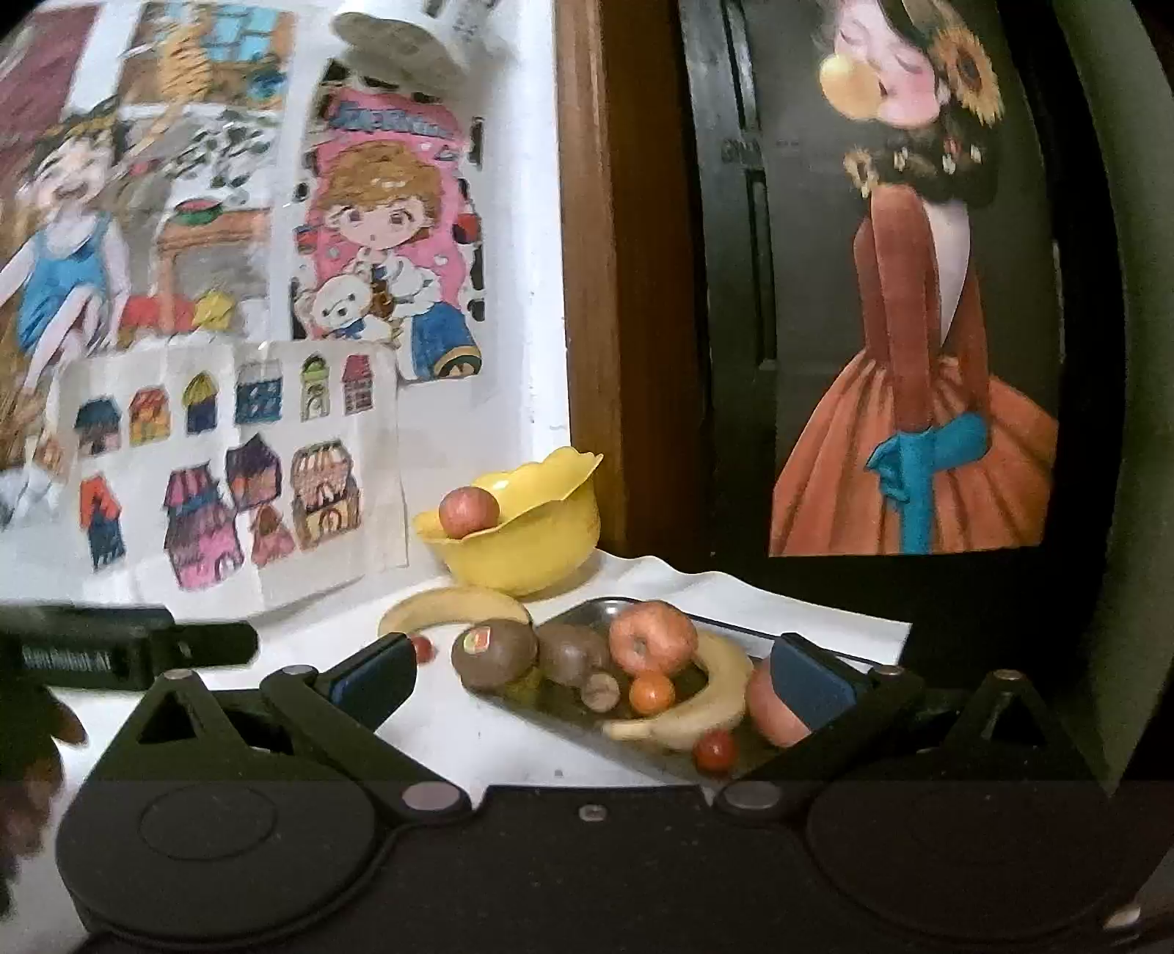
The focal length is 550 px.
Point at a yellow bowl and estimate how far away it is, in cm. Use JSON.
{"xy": [548, 531], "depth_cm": 51.4}
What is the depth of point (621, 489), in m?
0.69
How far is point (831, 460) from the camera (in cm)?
82.7
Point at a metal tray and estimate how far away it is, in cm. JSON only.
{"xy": [556, 710], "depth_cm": 36.6}
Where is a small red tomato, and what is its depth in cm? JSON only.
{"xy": [715, 753], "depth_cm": 29.4}
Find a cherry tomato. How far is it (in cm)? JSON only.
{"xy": [650, 693], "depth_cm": 36.2}
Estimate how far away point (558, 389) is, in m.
0.72
